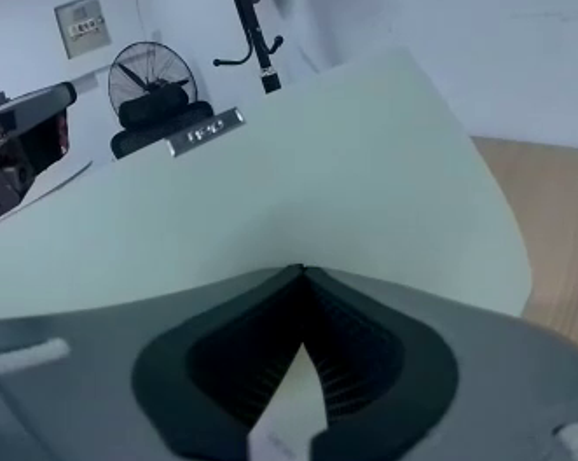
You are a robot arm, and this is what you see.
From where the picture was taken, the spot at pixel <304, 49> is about 27.3 inches away.
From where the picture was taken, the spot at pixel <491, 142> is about 16.9 inches away.
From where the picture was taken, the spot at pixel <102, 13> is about 65.7 inches away.
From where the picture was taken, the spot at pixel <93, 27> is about 67.0 inches away.
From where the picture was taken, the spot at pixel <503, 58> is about 12.4 inches away.
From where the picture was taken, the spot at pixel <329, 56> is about 25.1 inches away.
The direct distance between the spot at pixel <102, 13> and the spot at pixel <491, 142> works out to 123.9 inches.
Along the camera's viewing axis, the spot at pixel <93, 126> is 86.3 inches out.
